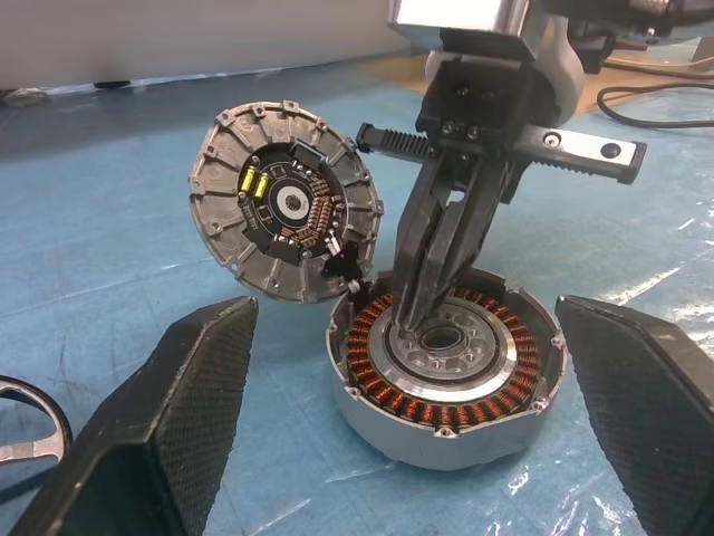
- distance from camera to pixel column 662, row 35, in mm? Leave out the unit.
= 130
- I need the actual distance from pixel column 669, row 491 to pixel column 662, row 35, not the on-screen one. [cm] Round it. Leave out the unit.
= 13
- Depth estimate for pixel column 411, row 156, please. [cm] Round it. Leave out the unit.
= 19
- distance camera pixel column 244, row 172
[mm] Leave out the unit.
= 187
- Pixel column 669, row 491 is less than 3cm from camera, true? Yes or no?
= No.
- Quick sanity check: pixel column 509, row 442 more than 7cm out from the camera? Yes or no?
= Yes.
